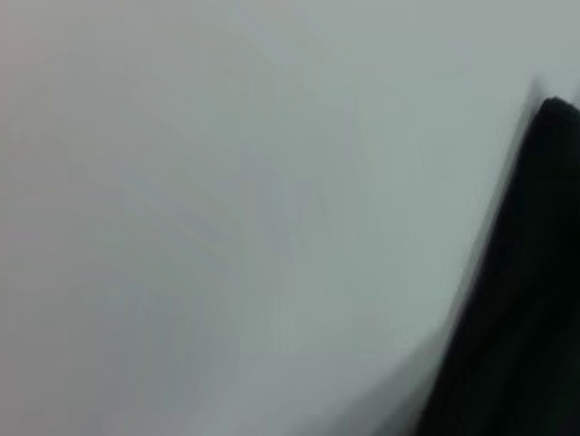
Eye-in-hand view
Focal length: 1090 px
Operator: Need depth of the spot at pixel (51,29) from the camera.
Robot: 14.8 cm
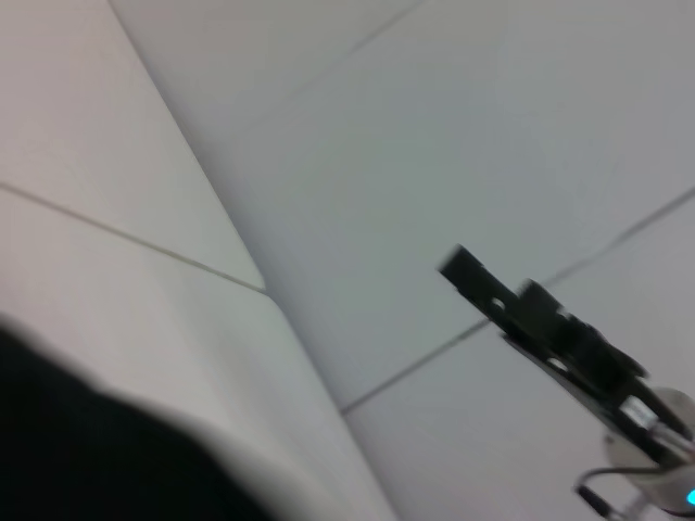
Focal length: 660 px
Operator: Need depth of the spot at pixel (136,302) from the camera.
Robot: 44.9 cm
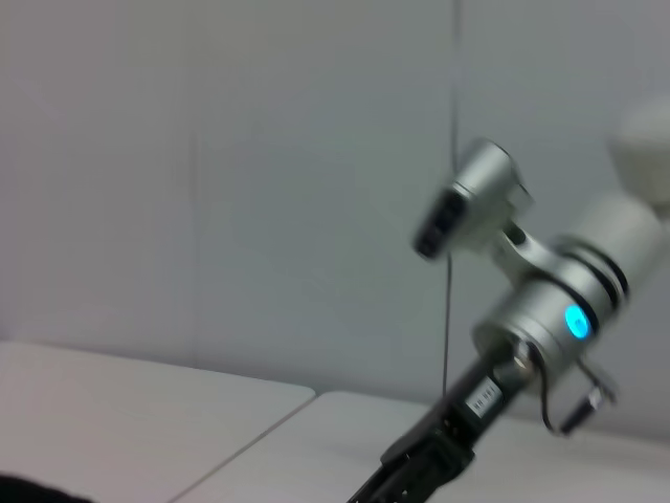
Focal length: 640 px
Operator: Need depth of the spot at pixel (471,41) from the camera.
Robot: 71.4 cm
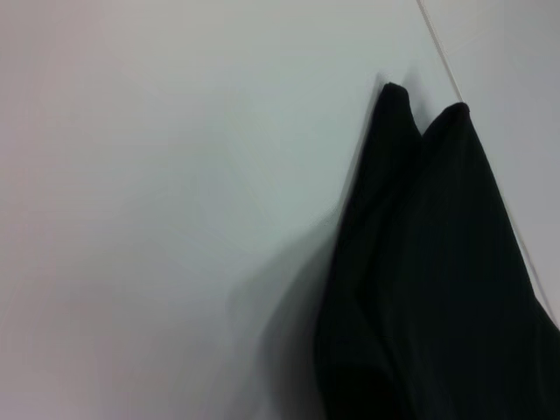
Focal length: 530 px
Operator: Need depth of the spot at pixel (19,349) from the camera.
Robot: 11.5 cm
